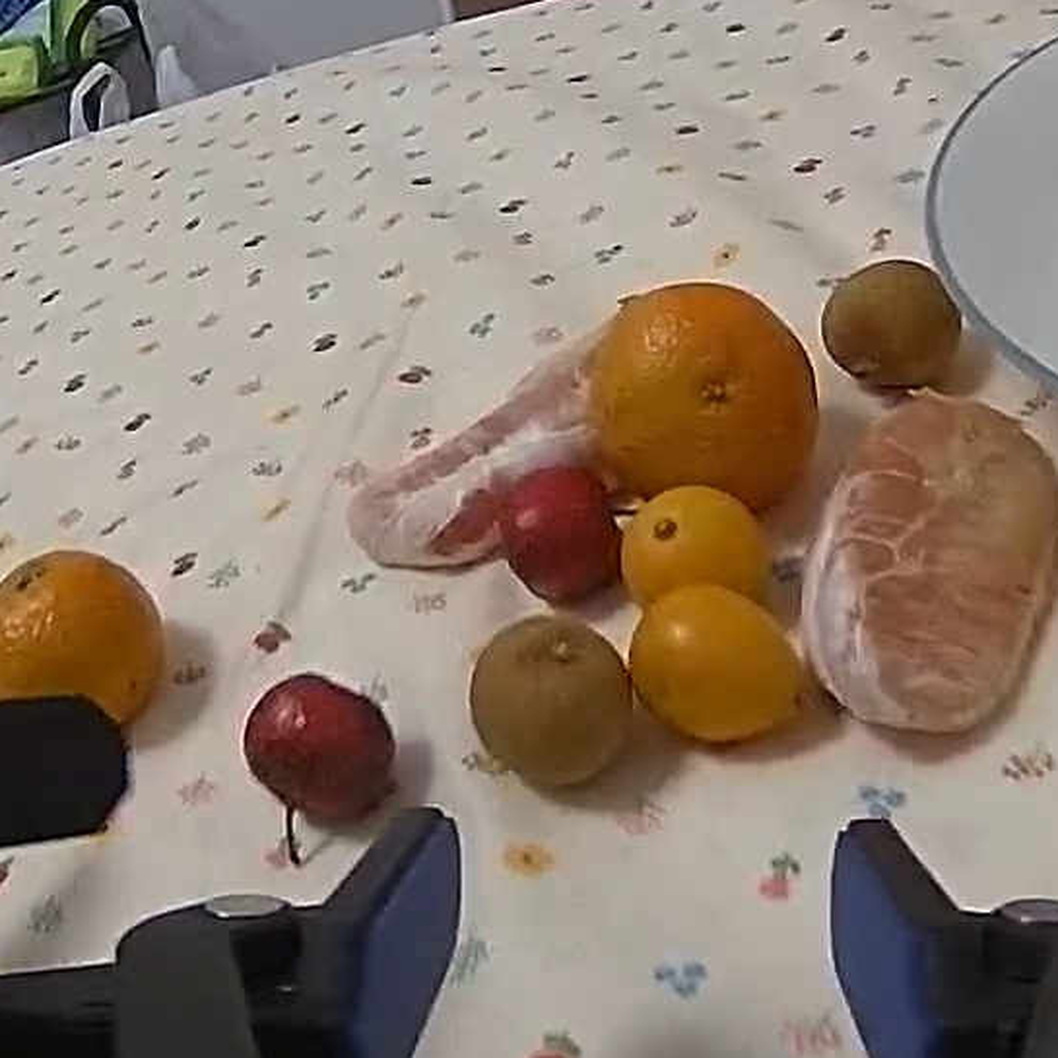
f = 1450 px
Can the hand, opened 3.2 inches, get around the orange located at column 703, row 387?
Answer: Yes
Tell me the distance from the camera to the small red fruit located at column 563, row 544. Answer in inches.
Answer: 10.3 inches
